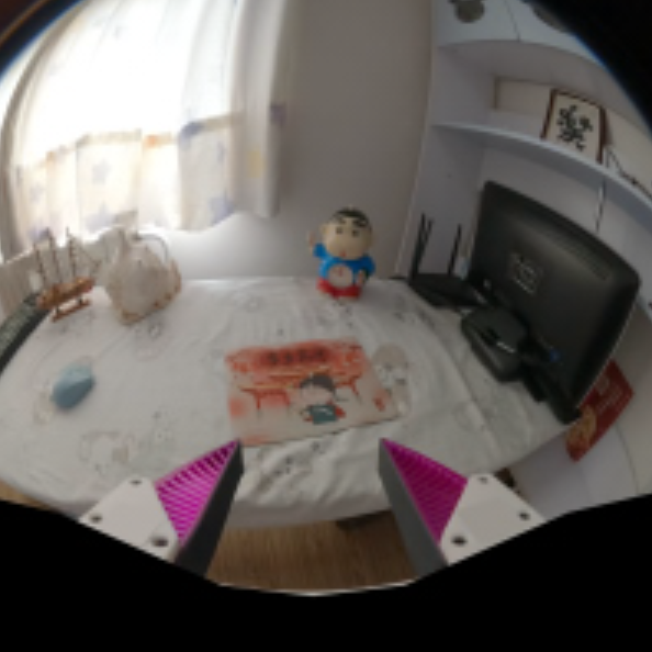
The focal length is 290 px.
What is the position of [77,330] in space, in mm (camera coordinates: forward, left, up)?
(464, 559, -6)

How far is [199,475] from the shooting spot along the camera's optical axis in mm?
102

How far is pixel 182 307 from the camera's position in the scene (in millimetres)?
595

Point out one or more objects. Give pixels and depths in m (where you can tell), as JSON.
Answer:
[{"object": "white-clothed table", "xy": [439, 413], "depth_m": 0.462}, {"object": "dark keyboard", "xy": [4, 340]}, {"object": "orange-red printed mouse mat", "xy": [301, 377], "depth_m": 0.489}, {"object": "cartoon figurine", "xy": [344, 255], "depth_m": 0.629}, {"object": "clear plastic bag", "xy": [143, 281]}, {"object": "black monitor", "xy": [558, 291]}]

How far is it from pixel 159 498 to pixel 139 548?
3.1cm

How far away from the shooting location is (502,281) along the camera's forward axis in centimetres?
59.3

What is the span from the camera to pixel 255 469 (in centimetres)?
34.0

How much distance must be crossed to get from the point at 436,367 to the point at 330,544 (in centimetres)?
80.9

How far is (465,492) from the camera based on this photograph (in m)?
0.09

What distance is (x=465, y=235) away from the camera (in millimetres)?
998

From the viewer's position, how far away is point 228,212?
78.5 cm

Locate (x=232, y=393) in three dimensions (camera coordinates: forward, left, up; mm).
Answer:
(436, 150, -108)

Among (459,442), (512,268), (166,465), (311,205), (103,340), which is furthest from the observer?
(311,205)

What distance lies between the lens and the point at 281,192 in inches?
32.12

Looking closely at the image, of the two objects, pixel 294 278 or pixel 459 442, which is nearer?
pixel 459 442

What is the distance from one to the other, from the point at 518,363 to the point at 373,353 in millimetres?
321

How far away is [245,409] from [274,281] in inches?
15.96

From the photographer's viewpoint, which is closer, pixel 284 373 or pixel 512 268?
pixel 284 373
